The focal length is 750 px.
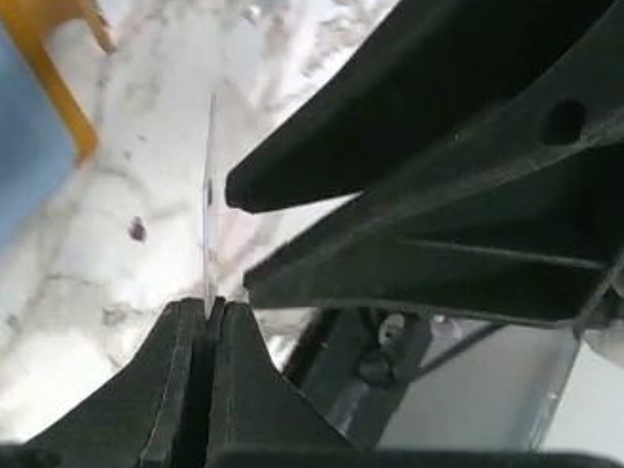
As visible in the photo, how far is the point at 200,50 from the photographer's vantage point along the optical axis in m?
0.289

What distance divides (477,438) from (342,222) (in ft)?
1.980

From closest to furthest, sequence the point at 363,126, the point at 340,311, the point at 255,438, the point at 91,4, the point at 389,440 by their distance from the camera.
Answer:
the point at 255,438, the point at 363,126, the point at 91,4, the point at 340,311, the point at 389,440

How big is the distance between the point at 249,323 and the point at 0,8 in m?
0.136

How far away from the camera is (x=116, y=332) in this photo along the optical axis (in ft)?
0.922

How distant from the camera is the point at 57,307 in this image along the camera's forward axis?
254mm

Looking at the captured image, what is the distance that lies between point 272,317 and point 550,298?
0.205 meters

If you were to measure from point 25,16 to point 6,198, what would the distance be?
5.4 centimetres

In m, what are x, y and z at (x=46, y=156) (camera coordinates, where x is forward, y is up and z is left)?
(0.224, 0.024, 0.082)

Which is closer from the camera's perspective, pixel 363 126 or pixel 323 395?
pixel 363 126

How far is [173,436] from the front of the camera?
0.079 meters

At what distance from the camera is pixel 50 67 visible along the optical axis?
223 millimetres

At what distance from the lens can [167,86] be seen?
27.8 cm

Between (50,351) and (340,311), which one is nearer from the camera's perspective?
(50,351)

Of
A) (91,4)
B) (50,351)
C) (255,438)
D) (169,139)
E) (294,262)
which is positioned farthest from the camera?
(169,139)

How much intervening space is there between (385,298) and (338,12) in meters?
0.223

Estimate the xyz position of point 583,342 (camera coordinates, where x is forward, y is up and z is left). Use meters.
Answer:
(1.053, -0.148, -0.369)

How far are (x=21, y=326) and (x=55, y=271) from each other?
22 millimetres

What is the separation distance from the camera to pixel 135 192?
0.901ft

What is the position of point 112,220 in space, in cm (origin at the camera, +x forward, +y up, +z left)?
(26.8, 0.5, 7.3)

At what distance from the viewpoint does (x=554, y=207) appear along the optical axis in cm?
17.2

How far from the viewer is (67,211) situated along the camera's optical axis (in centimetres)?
24.9

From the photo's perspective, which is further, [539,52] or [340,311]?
[340,311]
